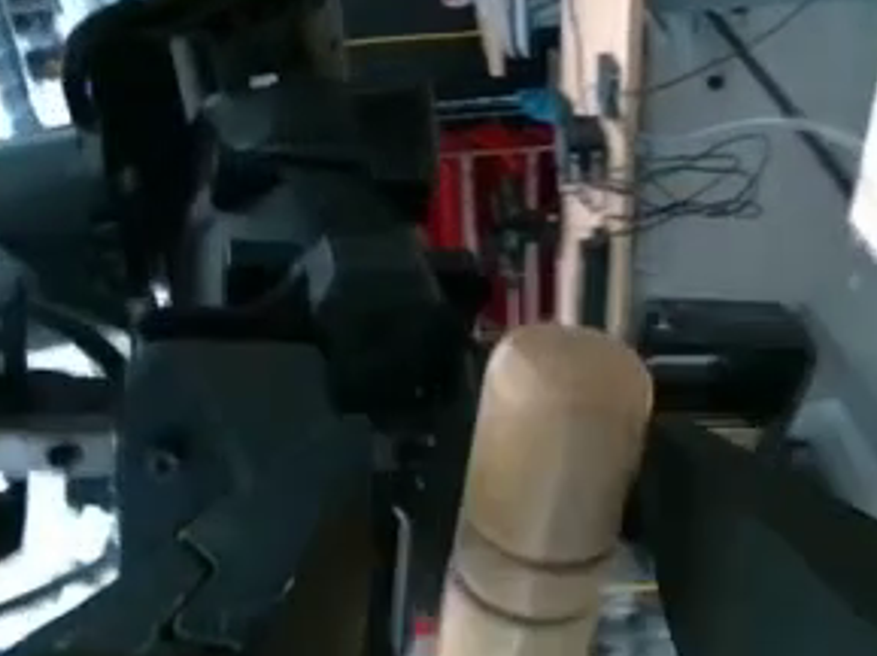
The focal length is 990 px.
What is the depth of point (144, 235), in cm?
24.6
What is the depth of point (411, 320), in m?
0.177
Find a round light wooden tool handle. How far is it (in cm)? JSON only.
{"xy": [568, 384], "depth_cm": 8.1}
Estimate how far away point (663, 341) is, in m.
0.200
